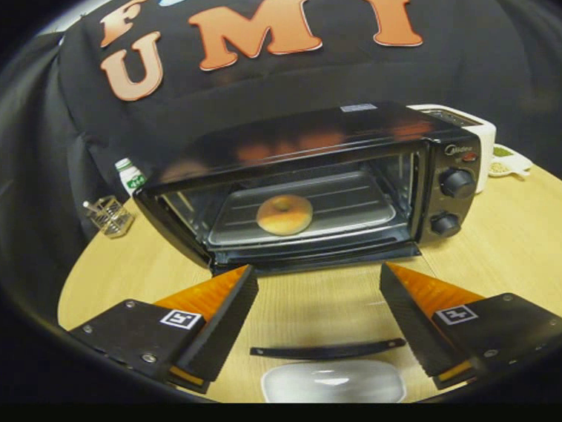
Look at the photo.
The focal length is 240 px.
width of the bagel at (284, 213) in millimetres?
69
Which lies at a shorter distance from the camera: the bagel at (284, 213) or the toaster oven at (311, 184)?
bagel
